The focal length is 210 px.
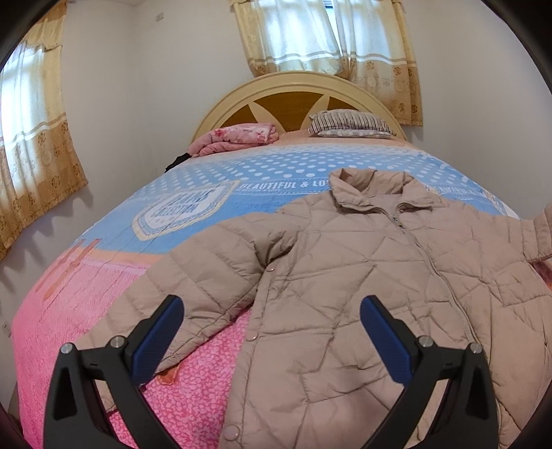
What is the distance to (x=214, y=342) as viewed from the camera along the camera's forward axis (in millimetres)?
214

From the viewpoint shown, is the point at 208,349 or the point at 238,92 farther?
the point at 238,92

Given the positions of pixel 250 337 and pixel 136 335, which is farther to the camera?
pixel 250 337

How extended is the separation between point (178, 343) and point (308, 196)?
0.361 m

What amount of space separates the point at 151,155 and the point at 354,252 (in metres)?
2.209

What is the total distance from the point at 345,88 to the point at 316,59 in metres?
0.344

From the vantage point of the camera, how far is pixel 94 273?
0.350 meters

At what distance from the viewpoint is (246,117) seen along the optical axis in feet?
5.039

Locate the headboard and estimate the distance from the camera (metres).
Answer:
(293, 100), 1.403 metres

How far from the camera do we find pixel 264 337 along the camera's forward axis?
0.625 feet

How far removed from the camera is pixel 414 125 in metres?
1.273

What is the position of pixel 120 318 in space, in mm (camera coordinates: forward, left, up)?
(219, 204, -113)

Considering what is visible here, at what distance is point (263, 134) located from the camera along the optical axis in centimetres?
116.6

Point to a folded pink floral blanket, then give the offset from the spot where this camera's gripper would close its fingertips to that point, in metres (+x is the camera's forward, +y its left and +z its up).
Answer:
[237, 136], offset (1.034, 0.191, 0.633)

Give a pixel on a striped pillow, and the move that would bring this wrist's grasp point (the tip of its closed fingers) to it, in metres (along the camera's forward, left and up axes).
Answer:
[348, 123], offset (1.076, -0.533, 0.794)

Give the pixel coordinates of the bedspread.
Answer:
(69, 300)

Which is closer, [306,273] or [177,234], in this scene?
[306,273]

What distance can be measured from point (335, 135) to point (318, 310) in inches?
51.69

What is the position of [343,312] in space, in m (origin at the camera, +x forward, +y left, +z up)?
(0.196, -0.075, -0.078)

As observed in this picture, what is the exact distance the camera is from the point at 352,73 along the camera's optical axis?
1.210 m

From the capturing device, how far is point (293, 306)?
0.715ft
